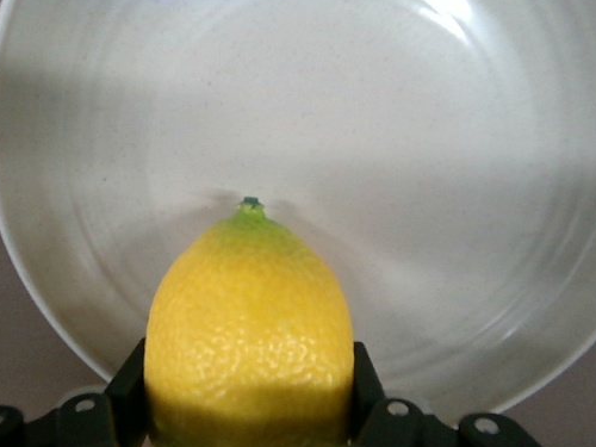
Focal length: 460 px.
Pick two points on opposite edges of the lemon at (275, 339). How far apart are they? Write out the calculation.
Actual size ≈ 5.7 cm
Opposite edges: (147, 339), (352, 339)
Apparent size = 352 - 147 = 205 px
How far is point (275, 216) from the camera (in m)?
0.164
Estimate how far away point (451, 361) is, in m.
0.169
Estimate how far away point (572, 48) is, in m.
0.153
